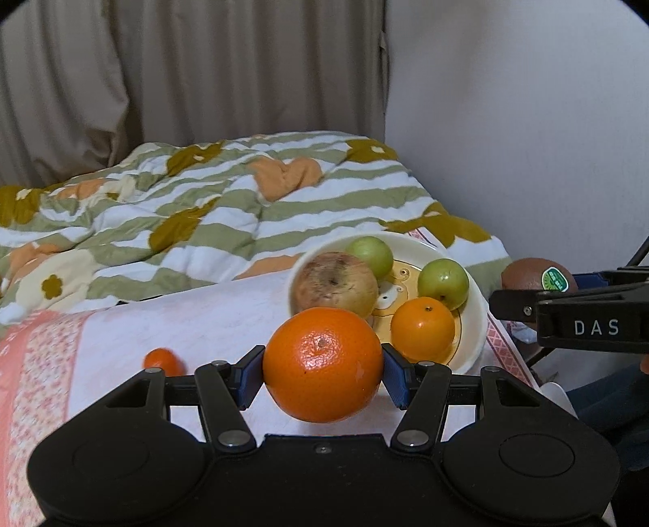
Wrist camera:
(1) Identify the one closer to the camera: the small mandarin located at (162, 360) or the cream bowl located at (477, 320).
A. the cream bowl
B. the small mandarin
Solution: B
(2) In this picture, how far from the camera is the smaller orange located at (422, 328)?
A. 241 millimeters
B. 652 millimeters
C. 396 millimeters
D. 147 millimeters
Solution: A
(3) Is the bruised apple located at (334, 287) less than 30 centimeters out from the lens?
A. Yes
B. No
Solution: A
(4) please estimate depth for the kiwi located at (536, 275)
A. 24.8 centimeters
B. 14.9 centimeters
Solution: B
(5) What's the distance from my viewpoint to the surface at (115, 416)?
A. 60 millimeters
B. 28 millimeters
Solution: A
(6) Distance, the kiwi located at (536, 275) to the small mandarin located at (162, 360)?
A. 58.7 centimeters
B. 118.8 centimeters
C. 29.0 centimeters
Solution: C
